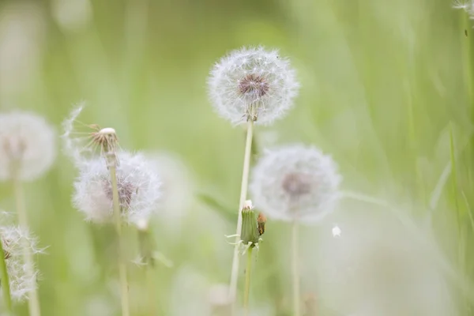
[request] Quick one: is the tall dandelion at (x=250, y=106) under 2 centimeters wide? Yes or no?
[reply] No
